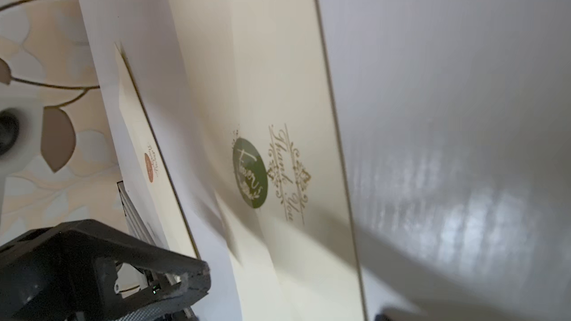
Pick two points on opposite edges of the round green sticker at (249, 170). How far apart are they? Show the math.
Actual size ≈ 3.1 cm
Edge pixels: (241, 138), (258, 206)
Size in the image = √((258 − 241)² + (206 − 138)²) = 70 px
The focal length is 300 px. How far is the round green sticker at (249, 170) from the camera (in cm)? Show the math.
Depth = focal length × actual size / size in the image = 300 × 3.1 / 70 = 13.3 cm
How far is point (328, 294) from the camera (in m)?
0.115
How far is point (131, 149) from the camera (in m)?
0.402
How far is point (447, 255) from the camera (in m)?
0.072
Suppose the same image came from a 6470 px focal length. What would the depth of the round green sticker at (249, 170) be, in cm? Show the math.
Depth = focal length × actual size / size in the image = 6470 × 3.1 / 70 = 286.5 cm
